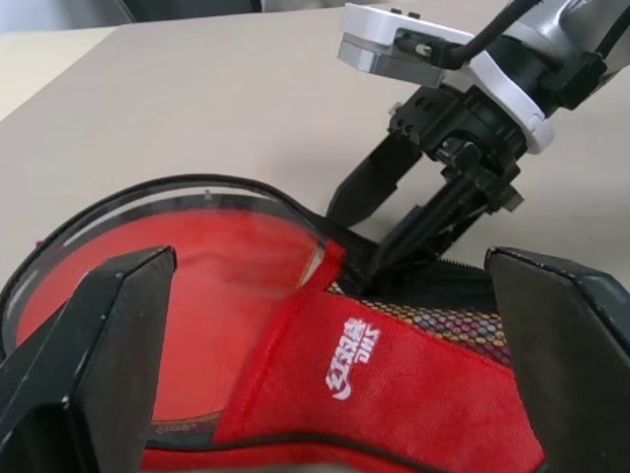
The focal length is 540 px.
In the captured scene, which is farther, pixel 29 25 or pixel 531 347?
pixel 29 25

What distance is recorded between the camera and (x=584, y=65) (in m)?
0.228

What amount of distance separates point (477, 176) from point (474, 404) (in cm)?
9.5

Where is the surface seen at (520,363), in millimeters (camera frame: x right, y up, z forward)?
(35, -21, 92)

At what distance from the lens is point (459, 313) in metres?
0.242

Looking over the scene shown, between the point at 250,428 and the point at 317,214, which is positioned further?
the point at 317,214

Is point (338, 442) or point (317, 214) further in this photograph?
point (317, 214)

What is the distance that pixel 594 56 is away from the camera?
228 mm

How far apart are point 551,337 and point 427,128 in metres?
0.177

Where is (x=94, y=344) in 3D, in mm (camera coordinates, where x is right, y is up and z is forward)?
(-27, -13, 64)

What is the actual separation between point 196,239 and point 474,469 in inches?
7.17

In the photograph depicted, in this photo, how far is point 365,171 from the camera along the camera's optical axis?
12.16 inches

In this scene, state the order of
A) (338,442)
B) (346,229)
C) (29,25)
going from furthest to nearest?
1. (29,25)
2. (346,229)
3. (338,442)

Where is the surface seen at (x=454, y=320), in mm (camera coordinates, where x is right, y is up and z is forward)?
(60, -36, 237)

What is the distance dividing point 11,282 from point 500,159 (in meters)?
0.256

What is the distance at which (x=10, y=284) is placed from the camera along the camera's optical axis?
0.281 meters

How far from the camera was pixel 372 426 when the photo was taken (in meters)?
0.202

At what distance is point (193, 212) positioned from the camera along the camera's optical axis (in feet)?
1.038

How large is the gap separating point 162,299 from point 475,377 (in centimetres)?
15.3

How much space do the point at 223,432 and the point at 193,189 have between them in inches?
6.39

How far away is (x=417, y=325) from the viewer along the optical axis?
0.751 feet

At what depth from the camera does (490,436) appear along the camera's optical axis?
0.197 m

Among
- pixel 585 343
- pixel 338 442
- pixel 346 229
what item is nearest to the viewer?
pixel 585 343
